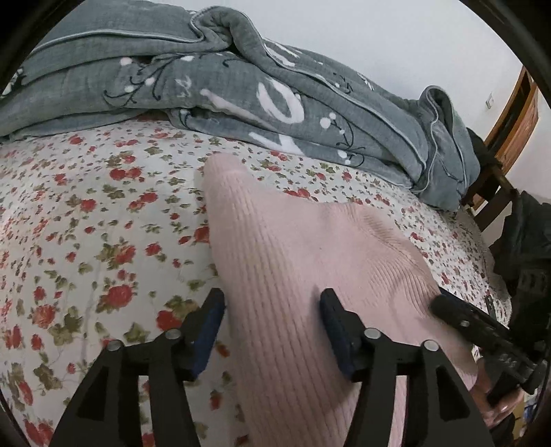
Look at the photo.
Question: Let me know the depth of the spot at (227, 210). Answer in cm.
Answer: approx. 16 cm

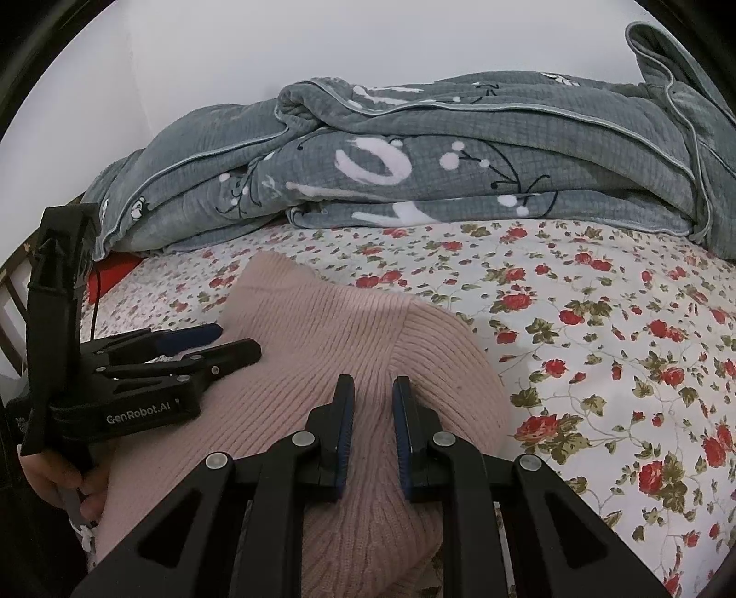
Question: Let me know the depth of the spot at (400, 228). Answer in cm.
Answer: approx. 33 cm

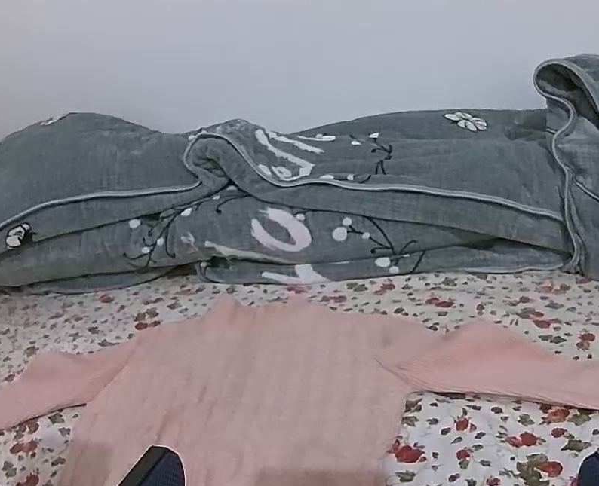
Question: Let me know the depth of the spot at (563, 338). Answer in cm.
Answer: approx. 49 cm

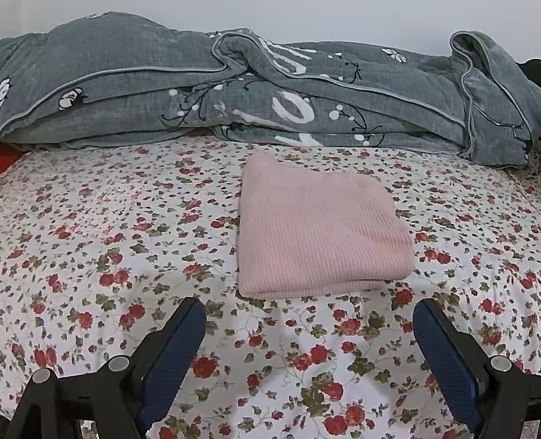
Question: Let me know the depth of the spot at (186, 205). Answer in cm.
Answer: approx. 47 cm

